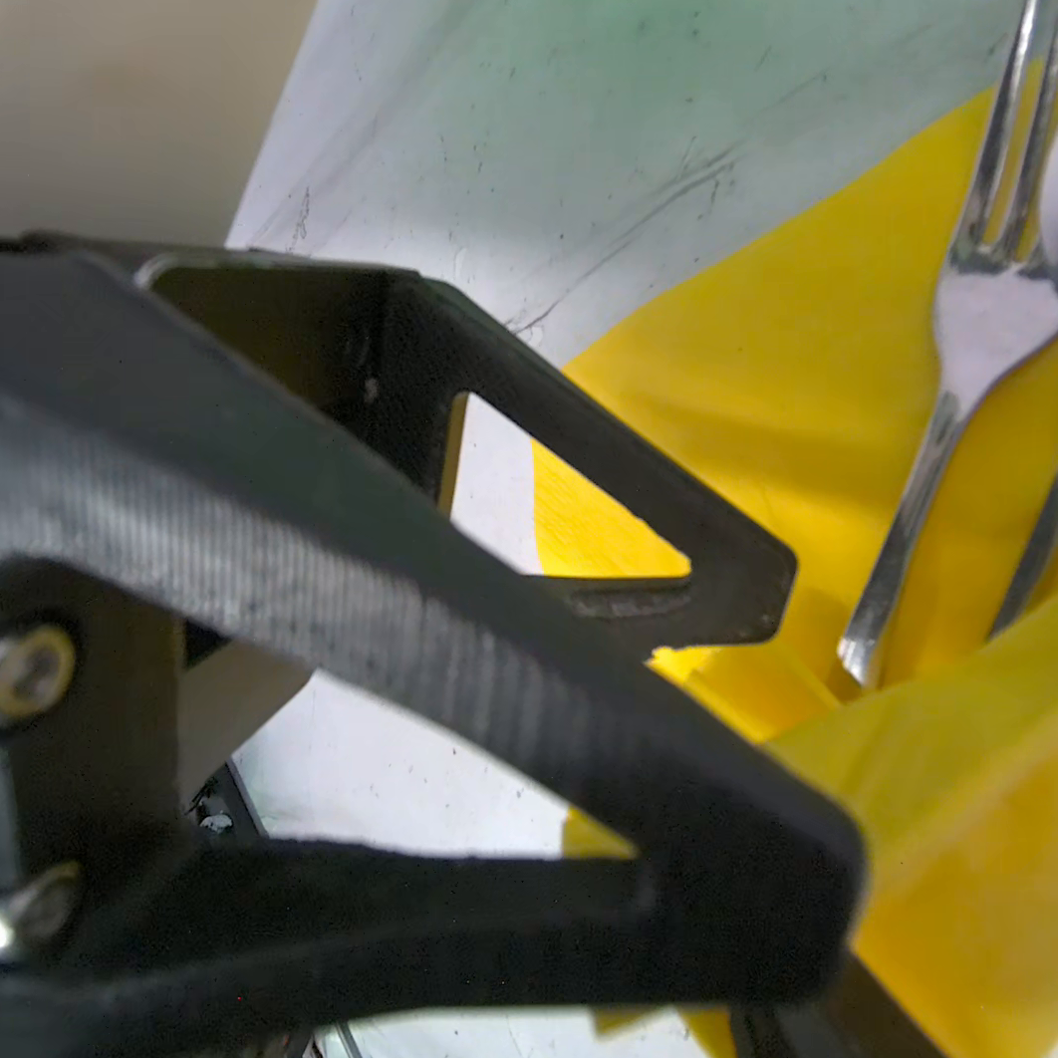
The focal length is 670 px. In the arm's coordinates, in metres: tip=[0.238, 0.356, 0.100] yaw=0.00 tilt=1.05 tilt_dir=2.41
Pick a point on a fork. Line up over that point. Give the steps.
Fork: pixel (996, 305)
Going straight down, the gripper lands at: (488, 879)
Gap right in the picture ≈ 0.046 m
Gap up in the picture ≈ 0.085 m
Picture right, in the arm's axes = (cos(yaw), sin(yaw)) = (cos(0.00), sin(0.00)) = (1.000, 0.000)
Picture up, in the arm's axes = (-sin(yaw), cos(yaw)) = (0.000, 1.000)
Move = gap right * picture right + gap up * picture up = 0.046 * (1.000, 0.000) + 0.085 * (0.000, 1.000) = (0.046, 0.085) m
Goal = tip + move = (0.238, 0.356) + (0.046, 0.085) = (0.284, 0.441) m
Length of the move = sqrt(0.046^2 + 0.085^2) = 0.097 m
Already lined up (within 0.02 m)? 0.097 >= 0.02, so no
